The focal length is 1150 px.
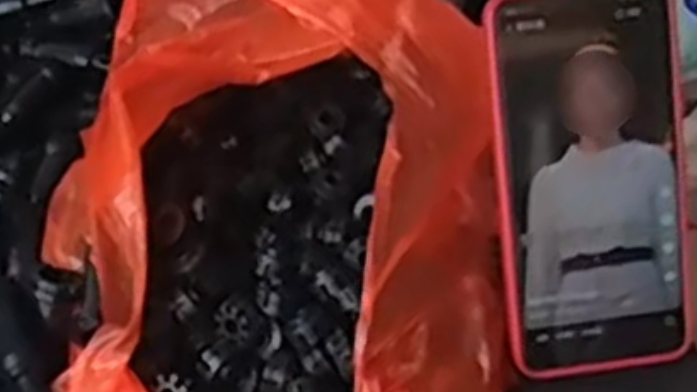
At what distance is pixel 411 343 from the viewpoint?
473 mm

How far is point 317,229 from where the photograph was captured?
0.532 meters

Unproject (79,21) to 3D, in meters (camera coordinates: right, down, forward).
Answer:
(-0.158, -0.103, 0.669)

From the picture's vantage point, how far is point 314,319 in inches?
19.46

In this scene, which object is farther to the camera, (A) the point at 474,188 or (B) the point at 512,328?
(A) the point at 474,188

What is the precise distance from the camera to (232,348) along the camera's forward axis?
48.6cm

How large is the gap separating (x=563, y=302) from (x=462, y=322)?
45 mm

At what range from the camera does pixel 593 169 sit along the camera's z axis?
0.488 meters

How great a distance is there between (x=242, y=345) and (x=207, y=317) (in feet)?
0.065

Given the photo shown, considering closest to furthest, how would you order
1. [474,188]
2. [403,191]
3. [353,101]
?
[403,191], [474,188], [353,101]

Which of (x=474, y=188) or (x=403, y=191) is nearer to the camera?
(x=403, y=191)

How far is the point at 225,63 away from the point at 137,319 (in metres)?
0.154

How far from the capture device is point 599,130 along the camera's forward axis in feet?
1.586

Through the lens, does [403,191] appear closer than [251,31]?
Yes

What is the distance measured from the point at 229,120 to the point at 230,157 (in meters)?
0.042

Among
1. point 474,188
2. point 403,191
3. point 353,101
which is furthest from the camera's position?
point 353,101

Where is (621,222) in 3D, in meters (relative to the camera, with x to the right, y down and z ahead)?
(0.114, 0.011, 0.494)

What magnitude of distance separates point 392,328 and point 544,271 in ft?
0.233

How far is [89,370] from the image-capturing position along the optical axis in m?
0.466

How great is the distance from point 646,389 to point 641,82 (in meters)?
0.134

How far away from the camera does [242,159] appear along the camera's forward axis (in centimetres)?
55.9

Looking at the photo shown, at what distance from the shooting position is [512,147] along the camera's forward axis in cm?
48.2

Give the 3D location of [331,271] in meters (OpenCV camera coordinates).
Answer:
(-0.008, 0.034, 0.512)
